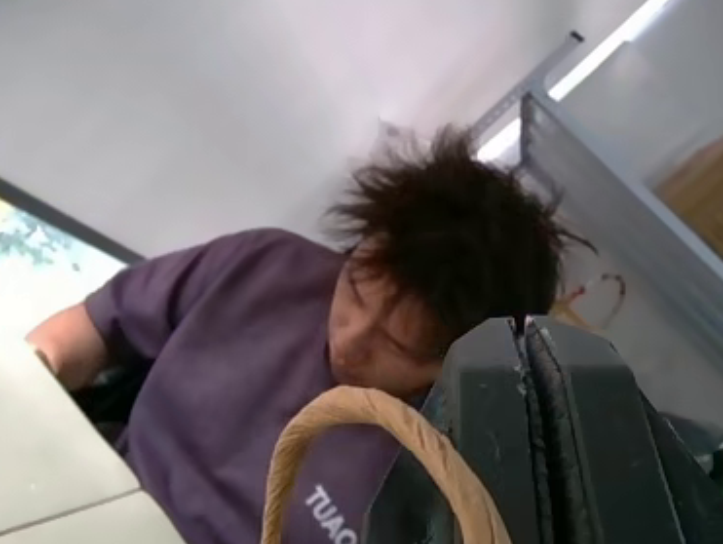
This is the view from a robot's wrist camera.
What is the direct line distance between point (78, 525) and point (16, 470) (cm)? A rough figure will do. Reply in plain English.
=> Between point (78, 525) and point (16, 470), the distance is 5cm.
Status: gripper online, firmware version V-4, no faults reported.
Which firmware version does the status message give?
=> The firmware version is V-4.
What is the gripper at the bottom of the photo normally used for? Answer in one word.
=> Grasping
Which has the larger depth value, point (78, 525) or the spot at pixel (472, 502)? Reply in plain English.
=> Of point (78, 525) and the spot at pixel (472, 502), the more remote from the camera is point (78, 525).
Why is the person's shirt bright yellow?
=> It isn't yellow; it's dark purple.
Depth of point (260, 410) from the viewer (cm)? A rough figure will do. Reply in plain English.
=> The camera sees point (260, 410) at a depth of 91cm.
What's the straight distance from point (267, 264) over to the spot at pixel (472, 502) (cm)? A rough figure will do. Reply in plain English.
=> Measured point to point, point (267, 264) and the spot at pixel (472, 502) are 91cm apart.
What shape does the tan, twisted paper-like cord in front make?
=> A curved arch
